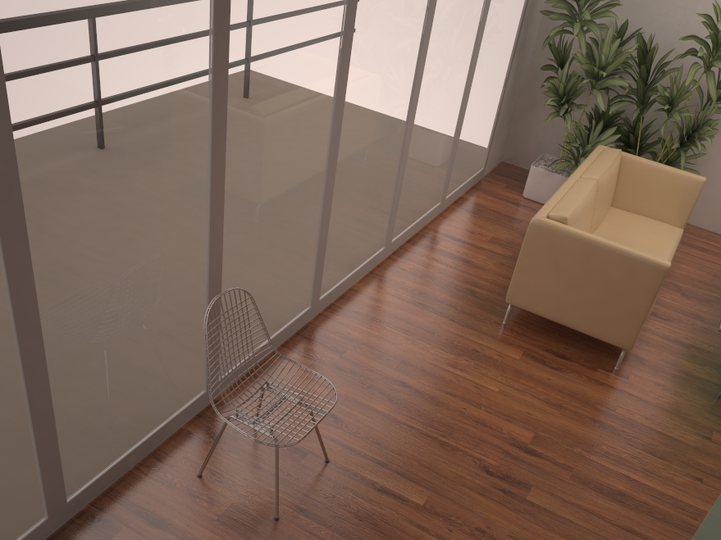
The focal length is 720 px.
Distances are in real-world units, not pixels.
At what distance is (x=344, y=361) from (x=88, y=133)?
225 centimetres

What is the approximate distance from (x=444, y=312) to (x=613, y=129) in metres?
2.53

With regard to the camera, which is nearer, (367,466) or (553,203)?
(367,466)

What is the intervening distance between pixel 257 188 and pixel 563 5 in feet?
12.8

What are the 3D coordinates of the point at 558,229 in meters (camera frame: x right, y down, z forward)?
(1.21, -0.24, 4.46)

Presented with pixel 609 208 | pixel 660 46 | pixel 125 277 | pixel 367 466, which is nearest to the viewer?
pixel 125 277

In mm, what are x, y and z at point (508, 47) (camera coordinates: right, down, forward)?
(1245, -1848, 6252)

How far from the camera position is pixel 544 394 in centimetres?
430

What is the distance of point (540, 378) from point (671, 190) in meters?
2.22

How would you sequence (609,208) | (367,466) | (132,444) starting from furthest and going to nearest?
(609,208) → (367,466) → (132,444)

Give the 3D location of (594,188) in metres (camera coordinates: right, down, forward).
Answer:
(1.60, -0.55, 5.01)

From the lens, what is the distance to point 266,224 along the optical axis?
12.1ft

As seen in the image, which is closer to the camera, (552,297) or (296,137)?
(296,137)

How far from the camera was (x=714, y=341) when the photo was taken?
5101 mm

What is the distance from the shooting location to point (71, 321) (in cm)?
267

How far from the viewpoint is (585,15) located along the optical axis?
5801 millimetres

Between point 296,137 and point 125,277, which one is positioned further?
point 296,137

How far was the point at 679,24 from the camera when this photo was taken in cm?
629

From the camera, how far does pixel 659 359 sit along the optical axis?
4.80 m

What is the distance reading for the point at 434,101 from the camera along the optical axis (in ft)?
16.9

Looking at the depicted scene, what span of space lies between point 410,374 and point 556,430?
90 cm

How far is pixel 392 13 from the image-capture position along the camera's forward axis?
13.5ft

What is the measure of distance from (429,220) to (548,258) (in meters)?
1.62
